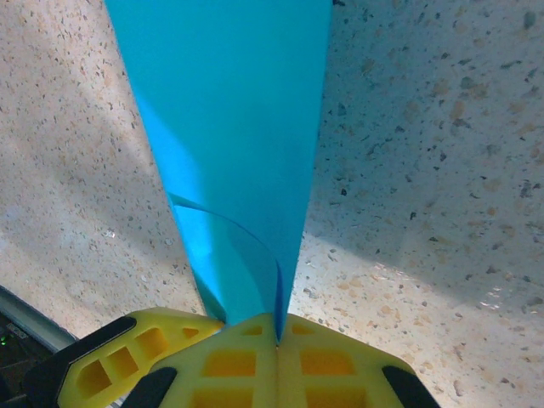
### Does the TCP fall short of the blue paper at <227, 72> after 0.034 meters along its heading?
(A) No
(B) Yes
B

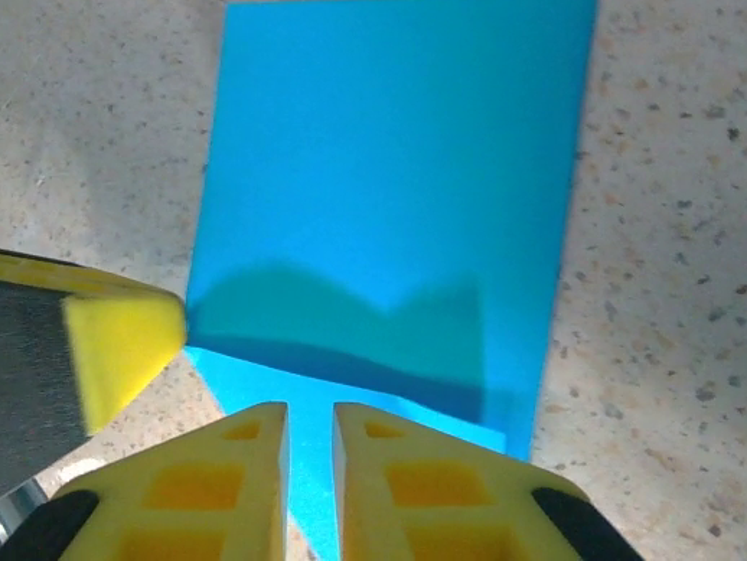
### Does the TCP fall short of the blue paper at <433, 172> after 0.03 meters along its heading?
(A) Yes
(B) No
A

